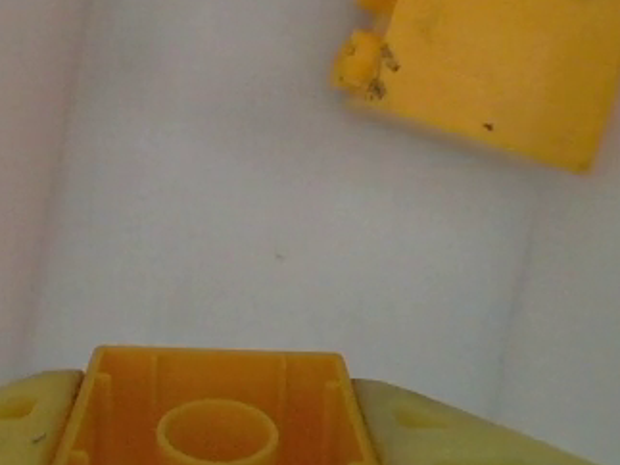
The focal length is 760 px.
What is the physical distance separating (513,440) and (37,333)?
10.7 centimetres

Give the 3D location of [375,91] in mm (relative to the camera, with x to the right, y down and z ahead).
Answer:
(11, -25, 133)

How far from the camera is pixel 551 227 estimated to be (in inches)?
6.26

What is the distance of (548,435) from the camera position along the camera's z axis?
151mm

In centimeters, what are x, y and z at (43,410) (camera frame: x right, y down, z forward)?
(-2.9, 1.9, 8.1)

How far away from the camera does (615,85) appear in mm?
137

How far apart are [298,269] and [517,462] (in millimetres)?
86

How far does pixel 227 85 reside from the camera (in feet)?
0.501

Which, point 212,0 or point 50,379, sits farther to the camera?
point 212,0

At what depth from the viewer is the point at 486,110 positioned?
0.135 meters

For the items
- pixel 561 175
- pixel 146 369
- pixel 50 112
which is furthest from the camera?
pixel 561 175

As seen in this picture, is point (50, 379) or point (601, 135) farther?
point (601, 135)

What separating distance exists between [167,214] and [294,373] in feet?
0.242

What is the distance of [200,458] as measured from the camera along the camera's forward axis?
0.085 m

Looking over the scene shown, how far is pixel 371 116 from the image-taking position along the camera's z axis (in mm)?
156

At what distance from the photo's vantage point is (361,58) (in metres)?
0.133

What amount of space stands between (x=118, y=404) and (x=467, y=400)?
9.7 cm
